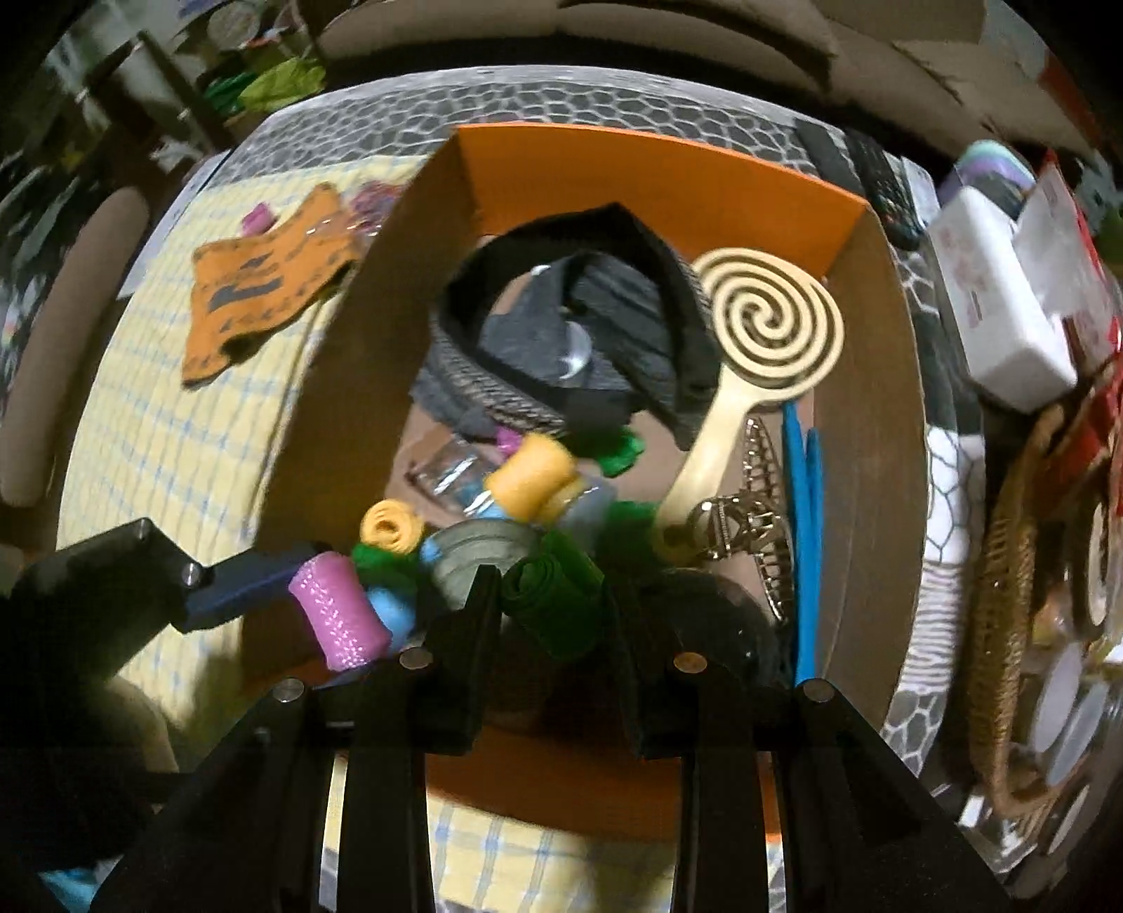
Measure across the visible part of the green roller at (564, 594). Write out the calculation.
Actual size ≈ 2.6 cm
Endpoints: (527, 633), (595, 564)
Size in the image = √((595 − 527)² + (633 − 564)²) = 97 px
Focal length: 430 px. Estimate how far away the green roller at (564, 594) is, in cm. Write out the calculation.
Distance from the camera = focal length × actual size / size in the image = 430 × 2.6 / 97 = 11.5 cm
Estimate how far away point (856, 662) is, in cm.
13.7
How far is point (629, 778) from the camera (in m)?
0.141
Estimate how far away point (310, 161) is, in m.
0.322
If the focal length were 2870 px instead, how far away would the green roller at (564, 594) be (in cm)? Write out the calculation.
Distance from the camera = focal length × actual size / size in the image = 2870 × 2.6 / 97 = 76.9 cm
